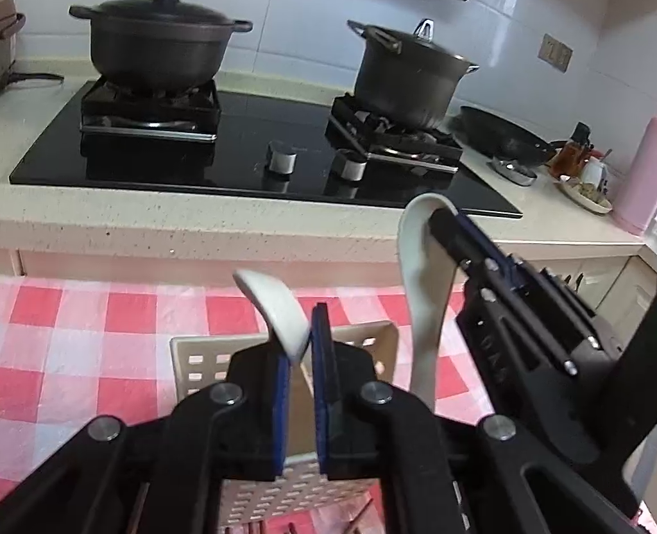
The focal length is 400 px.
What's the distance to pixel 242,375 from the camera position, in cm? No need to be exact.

9

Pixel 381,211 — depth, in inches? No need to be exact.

21

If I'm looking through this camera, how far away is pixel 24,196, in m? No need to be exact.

0.33

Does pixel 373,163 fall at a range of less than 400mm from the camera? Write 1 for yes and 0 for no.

0

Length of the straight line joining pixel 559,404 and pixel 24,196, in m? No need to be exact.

0.48

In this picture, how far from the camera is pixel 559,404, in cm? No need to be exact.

12

